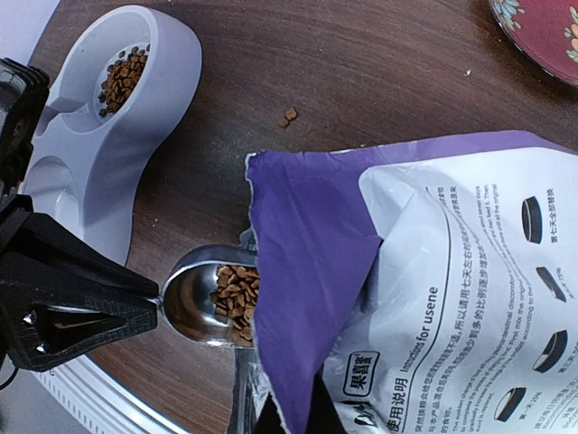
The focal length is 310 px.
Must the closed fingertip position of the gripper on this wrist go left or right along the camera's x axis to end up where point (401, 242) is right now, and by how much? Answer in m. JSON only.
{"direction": "right", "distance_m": 0.031}

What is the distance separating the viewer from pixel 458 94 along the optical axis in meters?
0.206

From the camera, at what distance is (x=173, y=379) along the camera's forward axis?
252 mm

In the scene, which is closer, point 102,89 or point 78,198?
point 78,198

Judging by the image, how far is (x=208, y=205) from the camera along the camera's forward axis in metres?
0.245

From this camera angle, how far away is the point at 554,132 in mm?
187

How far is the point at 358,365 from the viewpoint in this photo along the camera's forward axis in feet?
0.281

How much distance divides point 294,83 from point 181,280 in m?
0.174

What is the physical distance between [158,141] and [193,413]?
0.262 metres

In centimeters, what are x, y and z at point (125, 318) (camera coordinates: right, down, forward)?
(-8.1, 5.0, 12.6)

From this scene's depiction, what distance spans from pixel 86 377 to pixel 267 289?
0.365 m

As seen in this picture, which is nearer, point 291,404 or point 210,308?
point 291,404

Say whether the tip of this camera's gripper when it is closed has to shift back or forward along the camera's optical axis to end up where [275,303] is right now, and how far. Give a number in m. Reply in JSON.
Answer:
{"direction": "back", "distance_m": 0.020}

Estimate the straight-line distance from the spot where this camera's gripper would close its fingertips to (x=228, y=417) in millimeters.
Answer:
210

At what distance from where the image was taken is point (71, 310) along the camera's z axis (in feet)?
0.397

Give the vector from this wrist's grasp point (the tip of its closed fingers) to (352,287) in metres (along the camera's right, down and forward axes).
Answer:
(0.015, -0.034, -0.009)

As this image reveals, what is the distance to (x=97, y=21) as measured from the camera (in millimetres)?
220

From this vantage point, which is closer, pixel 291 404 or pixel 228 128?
pixel 291 404

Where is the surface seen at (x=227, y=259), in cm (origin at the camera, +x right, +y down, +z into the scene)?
(-3.0, 2.0, 13.7)

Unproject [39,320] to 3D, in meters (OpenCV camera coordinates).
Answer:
(-0.117, 0.048, 0.101)

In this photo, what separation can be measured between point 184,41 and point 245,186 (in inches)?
5.65

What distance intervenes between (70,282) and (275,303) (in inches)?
3.93

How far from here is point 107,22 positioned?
0.725ft

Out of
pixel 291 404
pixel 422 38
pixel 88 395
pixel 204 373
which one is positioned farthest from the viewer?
pixel 88 395

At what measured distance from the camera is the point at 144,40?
0.248 m

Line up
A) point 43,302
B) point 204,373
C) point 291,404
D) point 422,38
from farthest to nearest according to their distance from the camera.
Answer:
point 204,373
point 422,38
point 43,302
point 291,404

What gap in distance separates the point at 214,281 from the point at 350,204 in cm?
7.7
